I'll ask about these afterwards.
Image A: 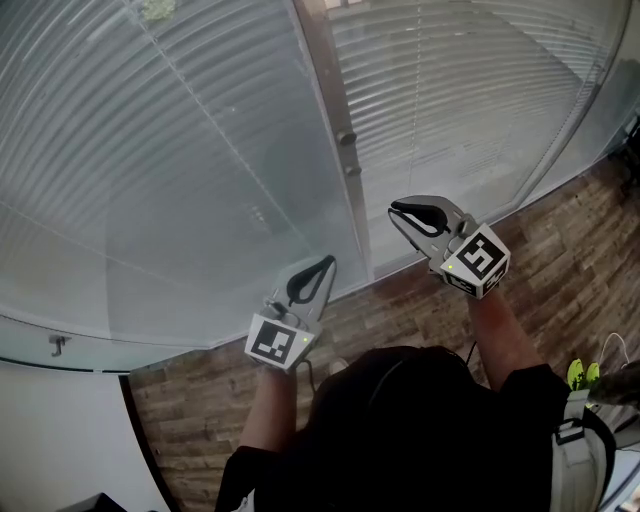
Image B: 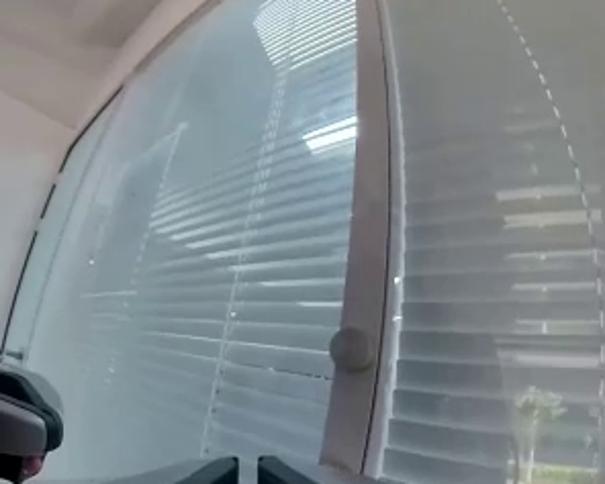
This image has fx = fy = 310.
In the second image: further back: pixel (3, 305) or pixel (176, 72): pixel (3, 305)
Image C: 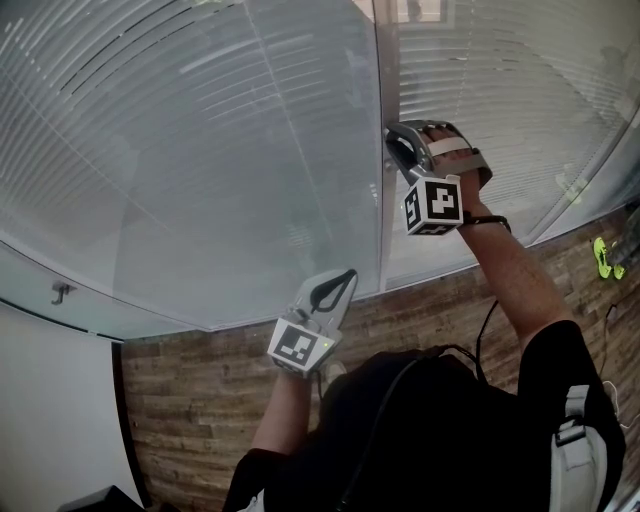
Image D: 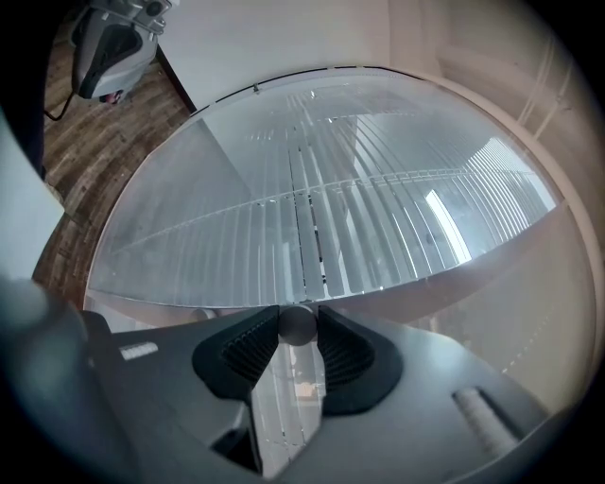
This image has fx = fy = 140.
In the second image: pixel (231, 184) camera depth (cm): 46.1
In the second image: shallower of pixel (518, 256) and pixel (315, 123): pixel (518, 256)
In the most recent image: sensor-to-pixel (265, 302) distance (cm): 14.5
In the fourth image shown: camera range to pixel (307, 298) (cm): 14.1
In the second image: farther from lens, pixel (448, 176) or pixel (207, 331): pixel (207, 331)
